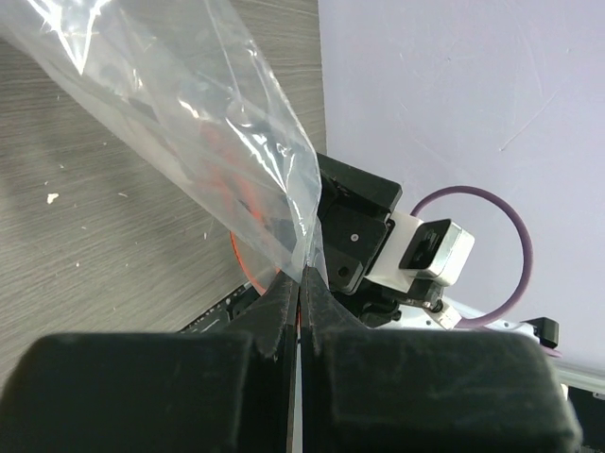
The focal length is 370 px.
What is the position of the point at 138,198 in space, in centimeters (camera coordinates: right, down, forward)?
(-16.8, -3.0, 37.7)

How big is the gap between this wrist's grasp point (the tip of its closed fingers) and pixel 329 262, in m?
0.114

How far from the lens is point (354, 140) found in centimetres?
75.5

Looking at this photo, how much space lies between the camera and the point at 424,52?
2.101 ft

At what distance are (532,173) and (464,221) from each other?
5.56 inches

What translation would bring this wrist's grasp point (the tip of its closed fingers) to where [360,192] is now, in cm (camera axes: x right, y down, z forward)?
(4.2, -4.2, 10.8)

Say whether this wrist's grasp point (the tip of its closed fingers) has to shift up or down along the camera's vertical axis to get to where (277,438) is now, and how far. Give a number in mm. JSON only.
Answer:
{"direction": "down", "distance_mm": 22}

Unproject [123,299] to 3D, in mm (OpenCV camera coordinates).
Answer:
(-182, 73, 374)

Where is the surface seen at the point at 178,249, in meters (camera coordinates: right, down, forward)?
(-0.145, 0.025, 0.430)

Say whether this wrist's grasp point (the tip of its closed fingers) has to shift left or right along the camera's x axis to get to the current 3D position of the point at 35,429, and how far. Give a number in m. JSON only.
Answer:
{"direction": "left", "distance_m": 0.019}

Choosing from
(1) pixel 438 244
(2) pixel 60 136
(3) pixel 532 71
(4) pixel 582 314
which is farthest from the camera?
(4) pixel 582 314

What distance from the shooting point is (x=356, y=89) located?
0.718 meters

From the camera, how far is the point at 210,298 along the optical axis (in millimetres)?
486

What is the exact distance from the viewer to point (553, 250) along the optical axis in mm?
650

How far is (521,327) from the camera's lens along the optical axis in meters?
0.415

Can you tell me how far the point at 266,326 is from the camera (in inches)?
3.28

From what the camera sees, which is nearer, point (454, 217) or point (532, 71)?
point (532, 71)

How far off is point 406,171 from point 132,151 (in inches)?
20.52

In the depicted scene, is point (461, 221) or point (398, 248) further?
point (461, 221)

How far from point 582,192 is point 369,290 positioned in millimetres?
533

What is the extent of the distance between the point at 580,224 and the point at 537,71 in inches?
10.32

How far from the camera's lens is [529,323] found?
0.435 metres

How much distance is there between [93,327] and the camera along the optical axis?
1.141 ft

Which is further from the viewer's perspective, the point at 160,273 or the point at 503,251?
the point at 503,251

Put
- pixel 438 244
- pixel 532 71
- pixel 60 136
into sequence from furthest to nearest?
pixel 532 71 > pixel 60 136 > pixel 438 244

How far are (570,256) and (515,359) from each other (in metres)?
0.754

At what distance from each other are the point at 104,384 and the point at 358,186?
9.42 inches
